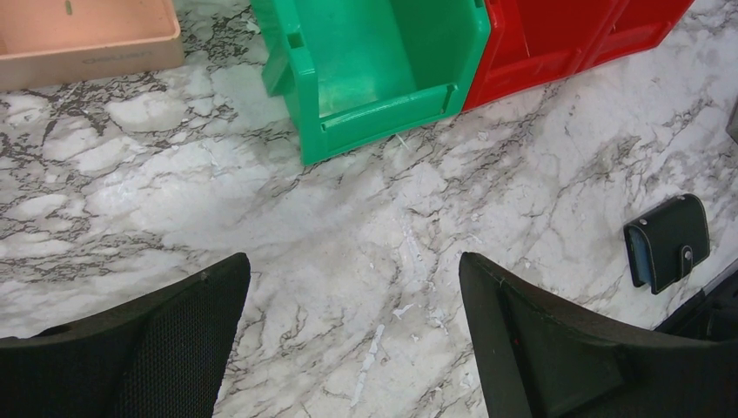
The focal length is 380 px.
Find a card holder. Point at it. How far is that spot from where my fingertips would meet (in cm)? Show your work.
Where the fingertips would meet: pixel (354, 260), depth ≈ 14.9 cm
Card holder: pixel (667, 235), depth ≈ 38.8 cm
Ahead = object depth − fingertip depth = 38.8 − 14.9 = 23.9 cm
Right of the fingertips ≈ 31.5 cm
Down from the fingertips ≈ 0.4 cm
Distance = √(ahead² + right² + down²) = √(23.9² + 31.5² + 0.4²) = 39.5 cm
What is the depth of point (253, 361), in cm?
24.8
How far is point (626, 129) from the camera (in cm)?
38.7
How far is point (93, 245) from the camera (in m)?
0.211
